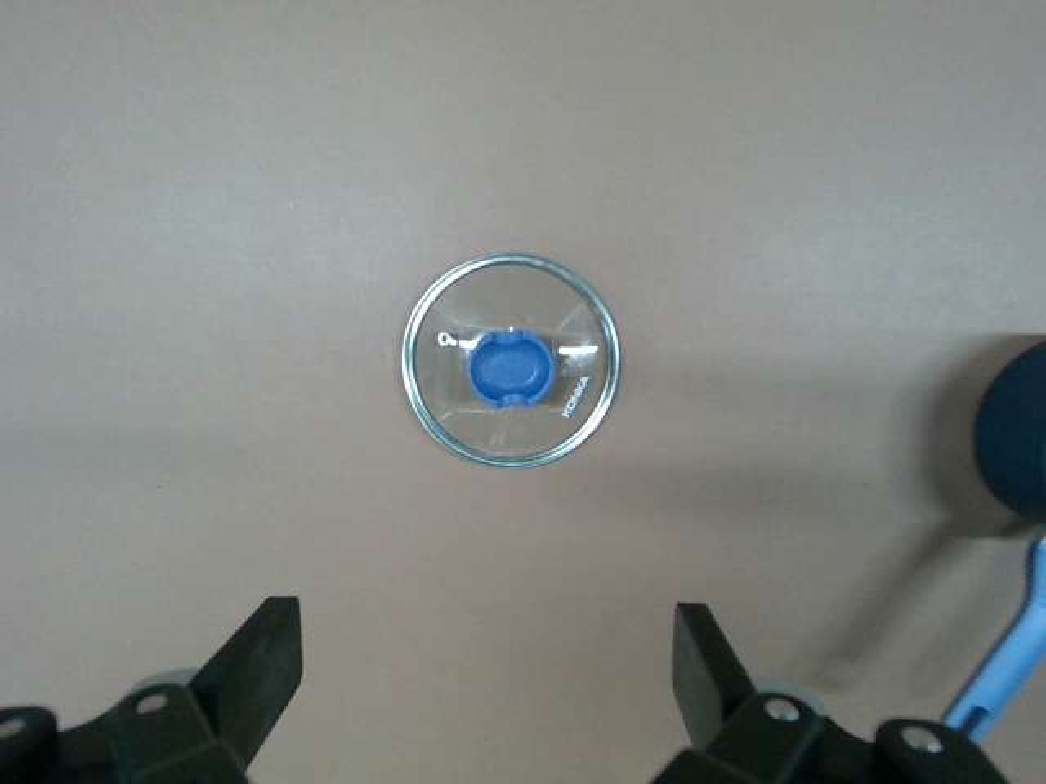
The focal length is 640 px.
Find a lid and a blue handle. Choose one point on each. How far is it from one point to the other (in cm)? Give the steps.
Lid: at (510, 342), depth ~ 45.7 cm
Blue handle: at (1019, 652), depth ~ 45.7 cm
Offset in the image plane ~ 43.3 cm
Depth offset = 45.7 - 45.7 = 0.0 cm
Distance = sqrt(offset in the image plane**2 + depth offset**2) = sqrt(43.3**2 + 0.0**2) = 43.3 cm
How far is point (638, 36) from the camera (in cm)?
47.7
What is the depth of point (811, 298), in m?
0.508
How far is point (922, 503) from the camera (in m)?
0.535
